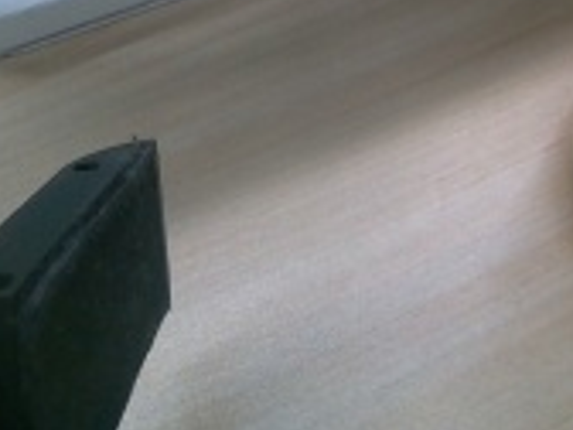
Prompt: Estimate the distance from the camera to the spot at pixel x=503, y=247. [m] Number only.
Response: 0.146

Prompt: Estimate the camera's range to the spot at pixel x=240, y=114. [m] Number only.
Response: 0.160

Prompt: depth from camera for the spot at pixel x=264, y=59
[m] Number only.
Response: 0.166

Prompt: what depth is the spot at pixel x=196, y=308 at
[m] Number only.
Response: 0.141

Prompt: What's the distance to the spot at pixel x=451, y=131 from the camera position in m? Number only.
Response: 0.158

